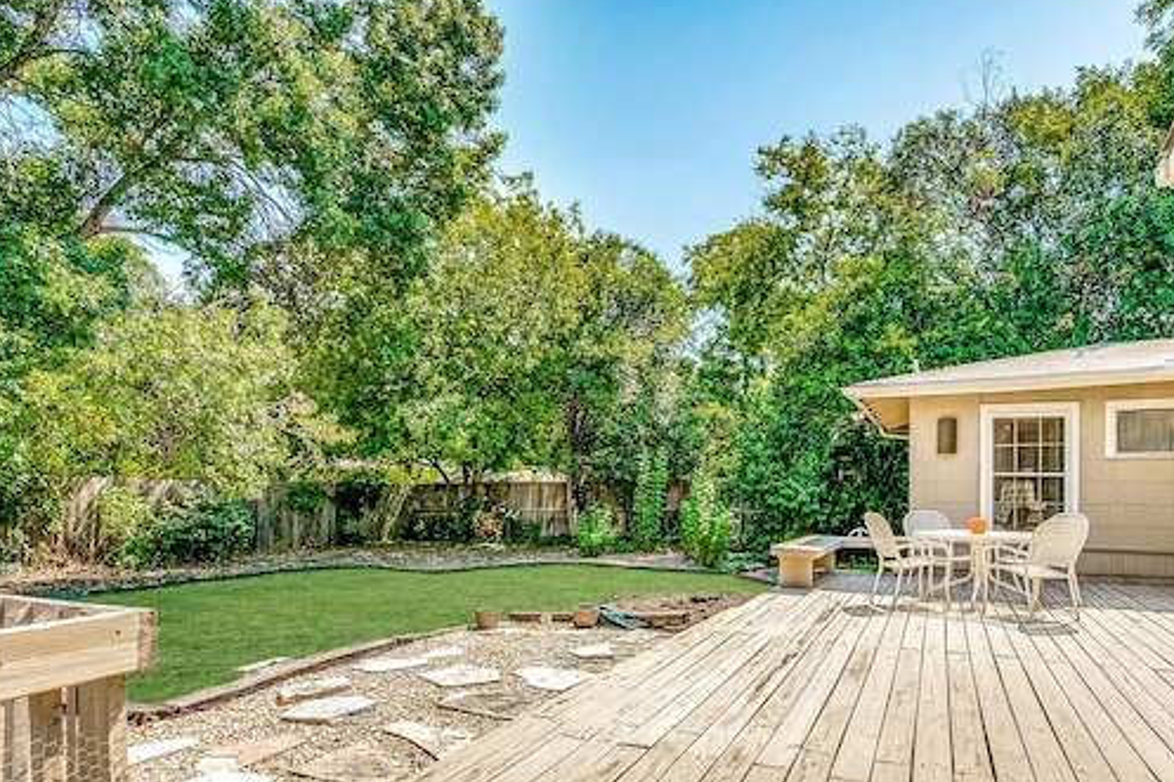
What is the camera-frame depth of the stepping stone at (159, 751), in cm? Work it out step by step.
Edge pixels: (127, 756), (198, 743)
Actual size parallel to the image plane ≈ 33.5 cm
Size in the image = sqrt((198 - 127)^2 + (756 - 743)^2) = 72 px
Focal length ≈ 700 px
Depth = focal length * actual size / size in the image = 700 * 33.5 / 72 = 325.7 cm
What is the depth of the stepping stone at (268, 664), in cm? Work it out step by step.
Edge pixels: (238, 670), (292, 657)
Actual size parallel to the image plane ≈ 37.9 cm
Size in the image = sqrt((292 - 238)^2 + (670 - 657)^2) = 56 px
Depth = focal length * actual size / size in the image = 700 * 37.9 / 56 = 473.8 cm
